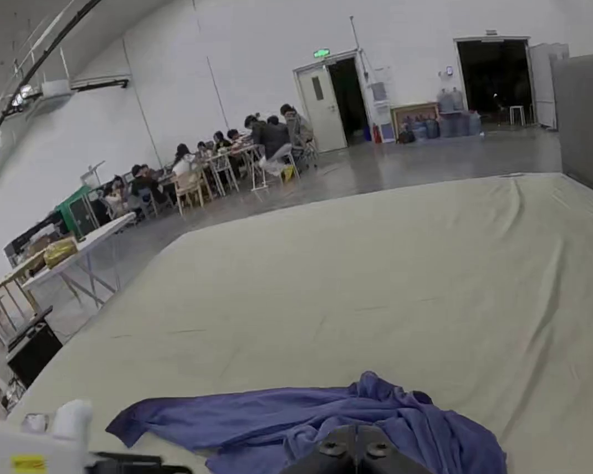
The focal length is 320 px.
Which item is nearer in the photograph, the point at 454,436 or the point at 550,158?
the point at 454,436

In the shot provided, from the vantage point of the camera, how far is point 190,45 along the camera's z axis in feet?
22.816

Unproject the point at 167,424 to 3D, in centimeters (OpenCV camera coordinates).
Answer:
(-25.0, 32.3, 47.9)

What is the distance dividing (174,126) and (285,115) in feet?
13.443

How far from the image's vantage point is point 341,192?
12.227ft

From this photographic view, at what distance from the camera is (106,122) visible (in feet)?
27.820

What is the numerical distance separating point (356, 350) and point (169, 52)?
29.810 feet

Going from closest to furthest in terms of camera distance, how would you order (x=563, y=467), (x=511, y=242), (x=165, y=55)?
(x=563, y=467)
(x=511, y=242)
(x=165, y=55)

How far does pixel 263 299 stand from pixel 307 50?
23.216 feet

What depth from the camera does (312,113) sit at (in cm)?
696.5

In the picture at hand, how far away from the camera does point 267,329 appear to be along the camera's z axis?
2.165 feet

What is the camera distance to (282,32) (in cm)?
632.2

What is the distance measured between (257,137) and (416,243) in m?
4.555

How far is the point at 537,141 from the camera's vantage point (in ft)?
13.464

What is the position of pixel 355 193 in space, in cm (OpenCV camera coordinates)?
(65.3, -50.1, 351.5)

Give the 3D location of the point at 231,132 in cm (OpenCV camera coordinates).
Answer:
(-142.2, -224.3, 651.6)

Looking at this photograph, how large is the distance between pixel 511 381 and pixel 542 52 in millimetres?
7008

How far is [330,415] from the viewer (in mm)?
393

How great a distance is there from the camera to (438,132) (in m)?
5.604

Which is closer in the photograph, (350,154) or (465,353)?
(465,353)

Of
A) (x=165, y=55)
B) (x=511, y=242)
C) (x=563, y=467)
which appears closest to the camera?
(x=563, y=467)

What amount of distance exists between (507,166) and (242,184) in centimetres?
470.1

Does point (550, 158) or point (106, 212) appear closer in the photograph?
point (550, 158)
